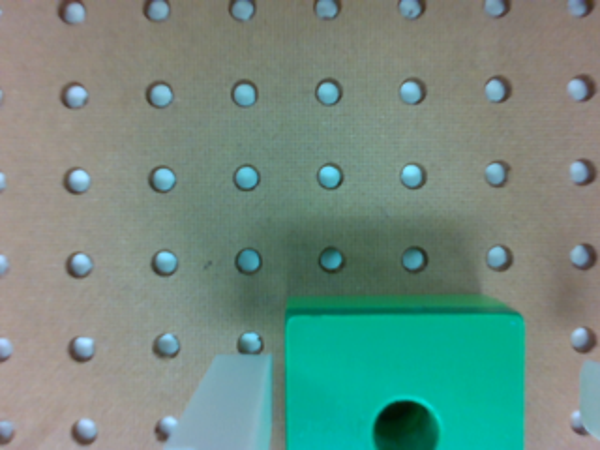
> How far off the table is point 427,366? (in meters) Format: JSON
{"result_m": 0.031}
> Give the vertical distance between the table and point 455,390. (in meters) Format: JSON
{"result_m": 0.031}
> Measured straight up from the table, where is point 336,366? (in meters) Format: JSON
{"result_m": 0.031}
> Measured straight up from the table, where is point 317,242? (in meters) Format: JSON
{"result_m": 0.000}
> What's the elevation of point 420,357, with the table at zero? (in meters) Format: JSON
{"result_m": 0.031}
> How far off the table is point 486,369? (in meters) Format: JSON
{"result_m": 0.031}
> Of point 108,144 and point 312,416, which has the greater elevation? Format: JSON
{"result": "point 312,416"}
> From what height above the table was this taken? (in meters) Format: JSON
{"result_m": 0.174}
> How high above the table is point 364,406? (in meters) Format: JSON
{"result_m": 0.031}
